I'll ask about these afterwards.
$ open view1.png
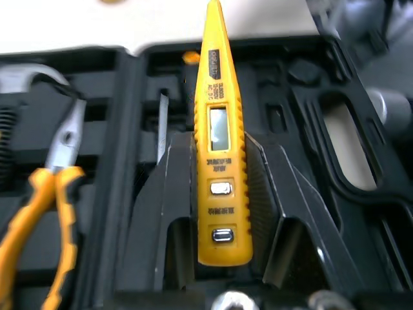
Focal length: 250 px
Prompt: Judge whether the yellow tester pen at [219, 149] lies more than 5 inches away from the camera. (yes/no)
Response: no

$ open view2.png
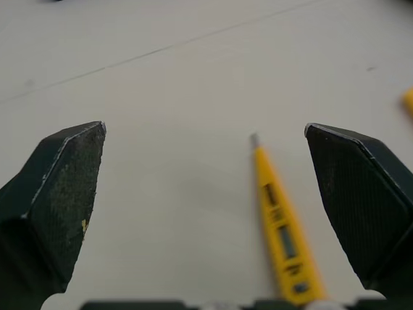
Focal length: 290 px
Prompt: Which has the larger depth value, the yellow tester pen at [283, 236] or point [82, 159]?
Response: the yellow tester pen at [283, 236]

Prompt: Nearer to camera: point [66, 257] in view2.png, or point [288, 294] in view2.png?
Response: point [66, 257] in view2.png

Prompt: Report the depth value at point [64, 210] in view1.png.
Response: around 6.2 inches

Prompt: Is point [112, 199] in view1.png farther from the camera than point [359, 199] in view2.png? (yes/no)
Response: yes

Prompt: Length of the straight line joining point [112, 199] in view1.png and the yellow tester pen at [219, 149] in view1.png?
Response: around 4.0 inches

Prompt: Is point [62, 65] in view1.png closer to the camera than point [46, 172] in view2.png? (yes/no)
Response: no

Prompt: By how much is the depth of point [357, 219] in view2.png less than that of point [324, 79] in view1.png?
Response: 5.9 inches

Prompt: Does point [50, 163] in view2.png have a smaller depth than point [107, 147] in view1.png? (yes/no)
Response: yes

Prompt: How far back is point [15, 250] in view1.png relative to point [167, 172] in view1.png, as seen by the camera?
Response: around 3.2 inches

